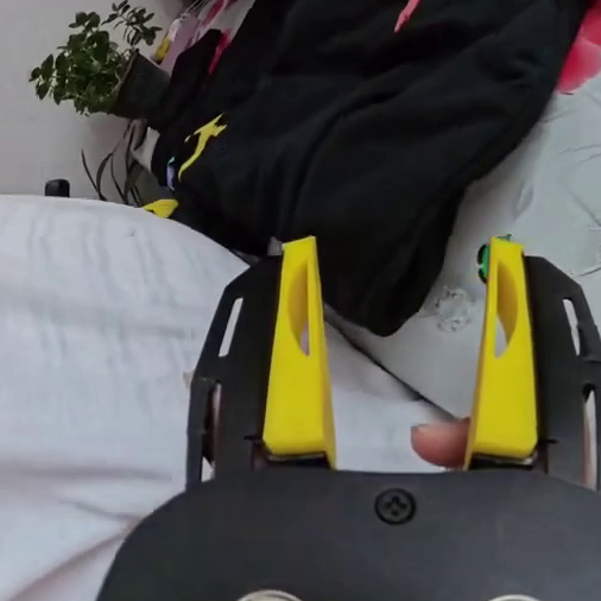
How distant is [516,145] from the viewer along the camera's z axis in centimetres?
16.5

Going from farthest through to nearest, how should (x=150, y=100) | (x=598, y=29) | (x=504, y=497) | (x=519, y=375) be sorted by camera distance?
(x=150, y=100)
(x=598, y=29)
(x=519, y=375)
(x=504, y=497)

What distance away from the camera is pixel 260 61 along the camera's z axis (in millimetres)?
419

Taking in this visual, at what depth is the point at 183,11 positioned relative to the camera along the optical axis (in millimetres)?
950

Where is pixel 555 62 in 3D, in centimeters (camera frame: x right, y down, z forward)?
(15.7, -15.1, 13.3)

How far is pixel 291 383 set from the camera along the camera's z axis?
77 millimetres

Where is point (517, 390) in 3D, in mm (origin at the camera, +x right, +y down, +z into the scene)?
(45, 21, 61)

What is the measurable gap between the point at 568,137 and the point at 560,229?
0.211 feet

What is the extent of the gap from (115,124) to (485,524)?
1.591m

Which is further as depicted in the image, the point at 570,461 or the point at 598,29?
the point at 598,29

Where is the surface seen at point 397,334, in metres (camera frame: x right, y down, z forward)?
(0.070, 0.026, 0.240)

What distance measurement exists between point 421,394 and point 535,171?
17.5 centimetres

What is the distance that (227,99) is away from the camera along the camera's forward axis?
1.541 ft

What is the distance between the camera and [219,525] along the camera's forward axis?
5.1 cm

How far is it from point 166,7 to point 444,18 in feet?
4.702

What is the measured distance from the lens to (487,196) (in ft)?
0.618

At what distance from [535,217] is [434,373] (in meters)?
0.124

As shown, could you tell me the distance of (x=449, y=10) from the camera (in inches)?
7.16

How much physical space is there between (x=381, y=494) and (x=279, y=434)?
0.026 meters

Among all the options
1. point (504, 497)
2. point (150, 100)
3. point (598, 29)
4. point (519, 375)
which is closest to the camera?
point (504, 497)

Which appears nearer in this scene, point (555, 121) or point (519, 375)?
point (519, 375)

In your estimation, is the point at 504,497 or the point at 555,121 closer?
the point at 504,497

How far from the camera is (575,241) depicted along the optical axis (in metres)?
0.145
